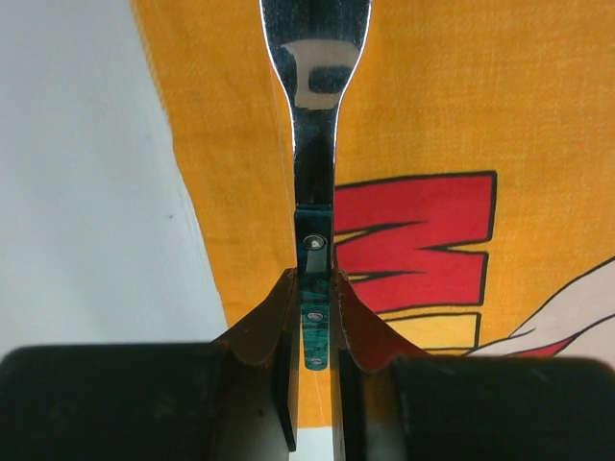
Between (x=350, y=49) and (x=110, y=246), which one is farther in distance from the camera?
(x=110, y=246)

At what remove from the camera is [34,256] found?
0.684ft

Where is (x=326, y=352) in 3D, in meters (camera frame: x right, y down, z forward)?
(0.006, 0.056, 0.171)

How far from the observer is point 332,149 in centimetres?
10.0

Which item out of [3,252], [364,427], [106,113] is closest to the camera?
[364,427]

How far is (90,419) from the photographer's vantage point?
1.20 inches

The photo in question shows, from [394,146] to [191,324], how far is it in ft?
0.504

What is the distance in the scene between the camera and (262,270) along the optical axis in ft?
0.636

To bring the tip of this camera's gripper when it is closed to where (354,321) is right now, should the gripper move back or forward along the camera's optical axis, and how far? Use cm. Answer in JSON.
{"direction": "back", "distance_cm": 5.7}

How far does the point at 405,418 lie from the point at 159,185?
170 millimetres

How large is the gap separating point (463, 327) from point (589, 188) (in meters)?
0.091

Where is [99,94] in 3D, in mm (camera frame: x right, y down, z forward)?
(-92, -59, 161)

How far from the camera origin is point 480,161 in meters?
0.157

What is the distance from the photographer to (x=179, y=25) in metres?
0.142

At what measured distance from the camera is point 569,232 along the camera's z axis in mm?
170

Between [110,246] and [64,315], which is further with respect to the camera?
[64,315]

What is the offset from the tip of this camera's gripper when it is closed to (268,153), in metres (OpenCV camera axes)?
(-0.020, -0.053, 0.014)

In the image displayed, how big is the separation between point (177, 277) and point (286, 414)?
0.143 metres

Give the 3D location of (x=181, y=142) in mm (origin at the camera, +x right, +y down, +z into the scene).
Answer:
(-58, -39, 165)

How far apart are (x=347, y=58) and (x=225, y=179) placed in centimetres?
9.9

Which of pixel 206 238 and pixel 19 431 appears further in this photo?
pixel 206 238

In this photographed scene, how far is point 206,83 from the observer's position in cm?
15.1

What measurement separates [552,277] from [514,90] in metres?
0.095

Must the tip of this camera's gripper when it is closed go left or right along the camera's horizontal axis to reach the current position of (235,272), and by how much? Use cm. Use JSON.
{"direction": "left", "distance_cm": 4.1}

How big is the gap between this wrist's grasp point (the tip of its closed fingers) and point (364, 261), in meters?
0.045

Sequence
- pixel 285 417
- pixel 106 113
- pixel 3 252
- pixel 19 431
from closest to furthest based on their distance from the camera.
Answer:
1. pixel 19 431
2. pixel 285 417
3. pixel 106 113
4. pixel 3 252

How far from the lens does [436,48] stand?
13.8 centimetres
